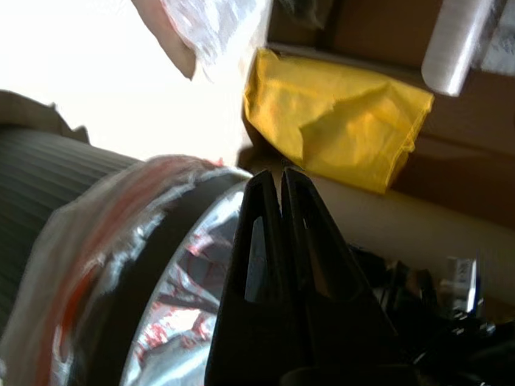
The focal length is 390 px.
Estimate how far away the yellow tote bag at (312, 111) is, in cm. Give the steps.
Physical size ≈ 34.2 cm
Endpoints: (246, 88), (413, 146)
Size in pixels = √((413 − 246)² + (146 − 88)²) = 177 px
Depth = focal length × physical size ÷ size in pixels = 390 × 34.2 ÷ 177 = 75.4 cm
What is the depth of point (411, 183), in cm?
99.3
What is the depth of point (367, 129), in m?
0.737
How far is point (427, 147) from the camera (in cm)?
95.1
